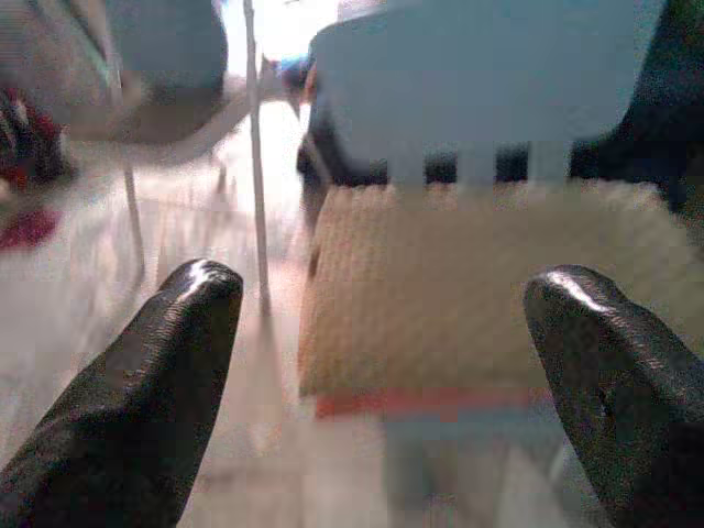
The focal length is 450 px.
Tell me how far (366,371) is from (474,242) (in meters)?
0.19

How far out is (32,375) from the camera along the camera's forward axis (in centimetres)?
103.8

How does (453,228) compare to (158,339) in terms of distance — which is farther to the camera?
(453,228)

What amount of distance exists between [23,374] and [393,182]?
1.01 meters

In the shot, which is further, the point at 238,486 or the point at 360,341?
the point at 238,486

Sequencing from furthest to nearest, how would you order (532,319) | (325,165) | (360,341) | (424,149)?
(325,165)
(424,149)
(360,341)
(532,319)

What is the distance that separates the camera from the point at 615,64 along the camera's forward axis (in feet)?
1.56

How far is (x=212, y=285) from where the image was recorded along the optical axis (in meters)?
0.09

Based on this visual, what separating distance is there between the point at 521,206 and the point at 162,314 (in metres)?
0.51

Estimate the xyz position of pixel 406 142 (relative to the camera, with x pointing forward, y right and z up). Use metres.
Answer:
(0.549, 0.061, 0.153)

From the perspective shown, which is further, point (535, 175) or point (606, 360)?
point (535, 175)

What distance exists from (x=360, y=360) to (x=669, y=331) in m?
0.40

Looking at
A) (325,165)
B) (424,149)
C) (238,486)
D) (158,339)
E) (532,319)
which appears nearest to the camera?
(158,339)

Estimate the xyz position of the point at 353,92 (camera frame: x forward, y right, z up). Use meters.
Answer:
(0.517, -0.003, 0.201)

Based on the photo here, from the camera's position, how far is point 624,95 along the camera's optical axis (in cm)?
49.6

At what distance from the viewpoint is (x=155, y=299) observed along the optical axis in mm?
80

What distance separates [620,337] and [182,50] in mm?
1008

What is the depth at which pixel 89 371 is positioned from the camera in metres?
0.06

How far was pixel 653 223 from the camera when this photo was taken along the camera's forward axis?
1.624ft

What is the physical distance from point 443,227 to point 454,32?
0.21 metres

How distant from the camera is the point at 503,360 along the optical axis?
431 millimetres

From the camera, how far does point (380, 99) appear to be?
1.703 feet

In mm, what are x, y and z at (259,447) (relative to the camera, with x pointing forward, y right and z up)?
(852, -185, -341)
